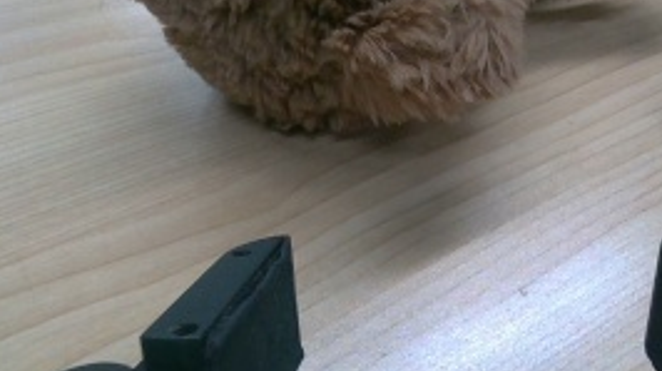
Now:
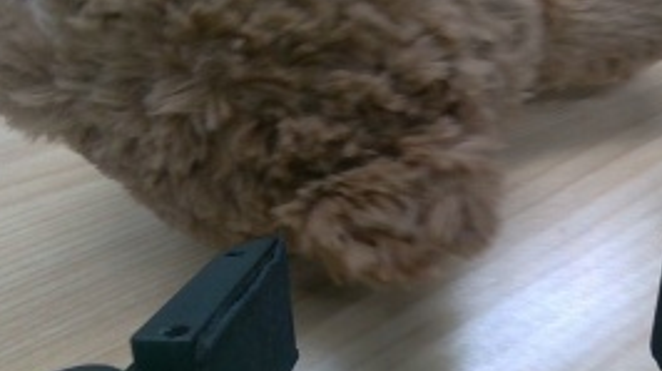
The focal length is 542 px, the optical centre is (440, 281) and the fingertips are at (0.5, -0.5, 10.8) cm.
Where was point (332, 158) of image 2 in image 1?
out of view
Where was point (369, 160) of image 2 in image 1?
out of view
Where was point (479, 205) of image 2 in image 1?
[504, 45]
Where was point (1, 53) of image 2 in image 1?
out of view
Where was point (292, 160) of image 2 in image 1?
out of view
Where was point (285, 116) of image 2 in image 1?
out of view
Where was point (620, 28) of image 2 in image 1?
out of view
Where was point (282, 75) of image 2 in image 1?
out of view
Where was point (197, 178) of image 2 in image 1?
[253, 18]
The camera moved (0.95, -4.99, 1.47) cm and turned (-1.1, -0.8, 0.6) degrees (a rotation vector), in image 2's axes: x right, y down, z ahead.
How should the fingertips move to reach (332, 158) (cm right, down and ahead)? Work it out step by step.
Same point in image 1: out of view, so can't triangulate
Depth by eye ≈ 12.3 cm
Right of the camera = (x - centre x) · depth / focal length = (332 - 440) · 12.3 / 542 = -2.5 cm
Down from the camera = (y - centre y) · depth / focal length = (158 - 281) · 12.3 / 542 = -2.8 cm
Offset = (right, down, depth) - fingertips = (-2.5, -2.8, 12.3) - (0.5, -0.5, 10.8) = (-3.0, -2.3, 1.5) cm
Would the fingertips close on that exact spot? no
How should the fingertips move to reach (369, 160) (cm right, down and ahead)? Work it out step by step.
Same point in image 1: out of view, so can't triangulate
Depth by eye ≈ 12.4 cm
Right of the camera = (x - centre x) · depth / focal length = (369 - 440) · 12.4 / 542 = -1.6 cm
Down from the camera = (y - centre y) · depth / focal length = (160 - 281) · 12.4 / 542 = -2.8 cm
Offset = (right, down, depth) - fingertips = (-1.6, -2.8, 12.4) - (0.5, -0.5, 10.8) = (-2.1, -2.3, 1.6) cm
Would the fingertips close on that exact spot? no
